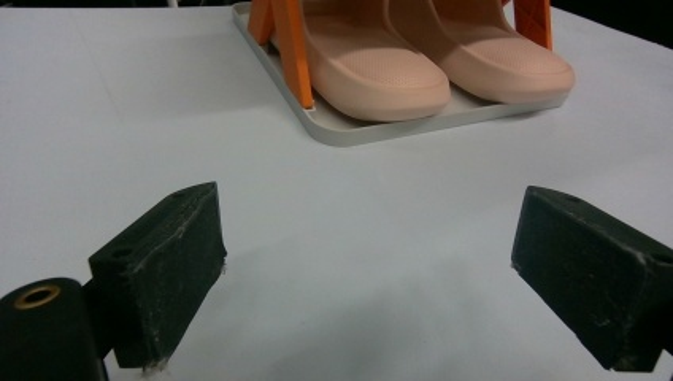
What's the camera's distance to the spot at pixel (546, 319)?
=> Approximately 14.6 centimeters.
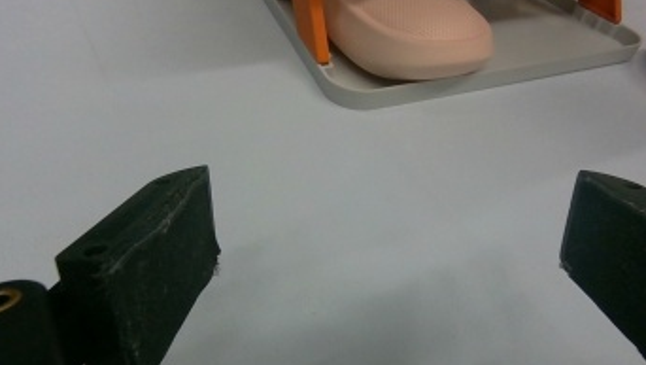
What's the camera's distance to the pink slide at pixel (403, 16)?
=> Approximately 21.9 centimeters.
